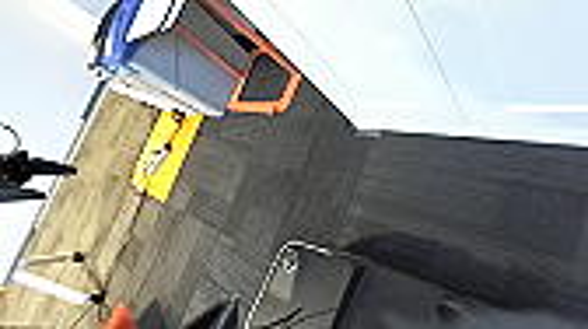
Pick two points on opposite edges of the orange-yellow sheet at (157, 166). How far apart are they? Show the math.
Actual span ≈ 49.7 cm
Opposite edges: (147, 191), (177, 124)
Apparent span = √((177 - 147)² + (191 - 124)²) = 73 px
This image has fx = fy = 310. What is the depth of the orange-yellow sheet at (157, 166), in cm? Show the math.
Distance = focal length × actual span / apparent span = 310 × 49.7 / 73 = 211.1 cm
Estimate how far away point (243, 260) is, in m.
1.301
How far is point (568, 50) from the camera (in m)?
0.516
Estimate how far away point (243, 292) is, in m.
1.231
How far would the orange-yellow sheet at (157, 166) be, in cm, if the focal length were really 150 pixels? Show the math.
Distance = focal length × actual span / apparent span = 150 × 49.7 / 73 = 102.1 cm
